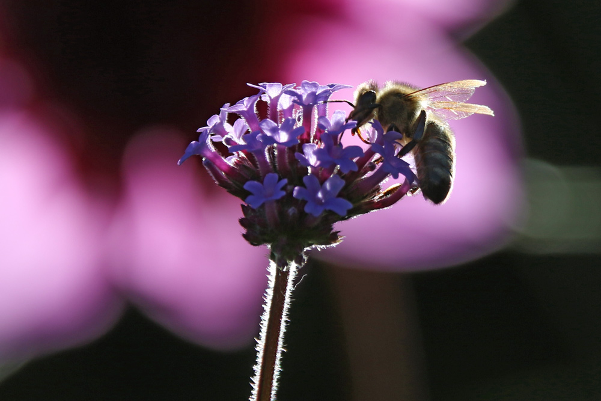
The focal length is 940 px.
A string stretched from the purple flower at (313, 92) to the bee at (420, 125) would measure 0.011 m.
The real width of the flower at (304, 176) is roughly 0.019 m.
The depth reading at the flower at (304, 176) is 0.078 m.
